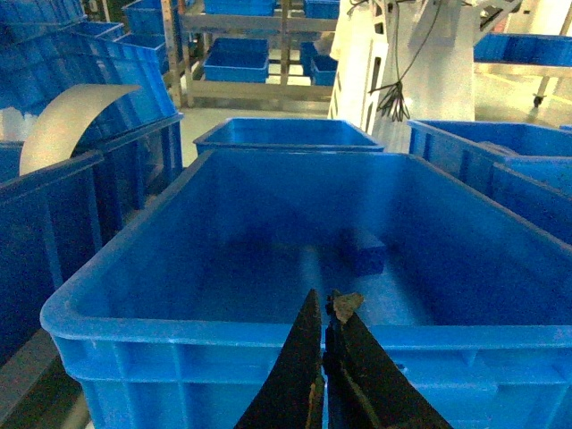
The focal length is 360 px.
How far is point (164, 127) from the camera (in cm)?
79.2
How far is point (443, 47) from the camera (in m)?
1.140
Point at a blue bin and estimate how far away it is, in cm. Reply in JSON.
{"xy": [170, 328], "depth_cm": 15.7}
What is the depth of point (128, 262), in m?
0.237
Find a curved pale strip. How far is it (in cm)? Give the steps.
Pixel: (66, 118)
Edge pixels: (19, 170), (105, 85)
Apparent size = √((105 - 19)² + (170 - 85)²) = 121 px
Physical size ≈ 16.3 cm
Distance from the camera = focal length · physical size / apparent size = 360 · 16.3 / 121 = 48.5 cm
